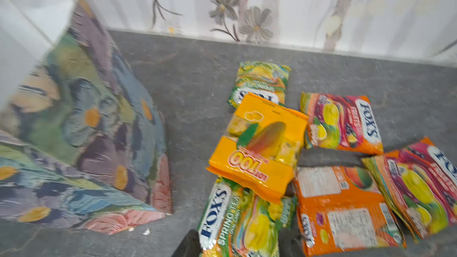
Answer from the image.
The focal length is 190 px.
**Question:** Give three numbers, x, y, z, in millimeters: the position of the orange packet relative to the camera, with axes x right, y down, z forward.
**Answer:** (172, 115, 303)

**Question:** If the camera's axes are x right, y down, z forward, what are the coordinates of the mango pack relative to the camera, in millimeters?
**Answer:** (42, 31, 333)

